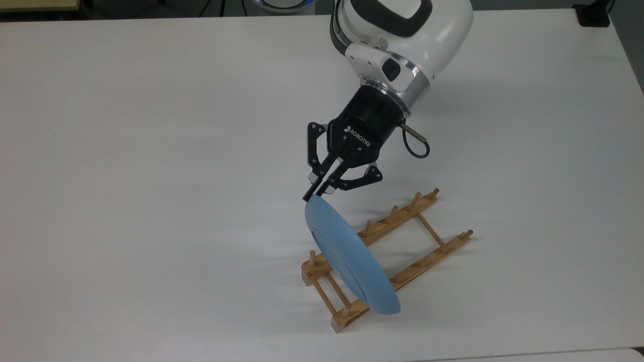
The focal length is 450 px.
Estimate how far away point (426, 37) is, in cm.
60.2
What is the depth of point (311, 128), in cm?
61.0
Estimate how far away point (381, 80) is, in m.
0.595
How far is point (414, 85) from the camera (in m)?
0.601
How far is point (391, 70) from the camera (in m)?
0.573
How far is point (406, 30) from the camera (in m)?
0.593
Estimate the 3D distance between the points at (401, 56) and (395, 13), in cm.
5.5
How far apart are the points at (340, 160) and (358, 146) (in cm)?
3.2
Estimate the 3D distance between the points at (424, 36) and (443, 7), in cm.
4.9
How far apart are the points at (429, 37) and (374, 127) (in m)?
0.144
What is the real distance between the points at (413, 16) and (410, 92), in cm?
9.7
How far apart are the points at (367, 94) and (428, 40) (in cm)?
11.0
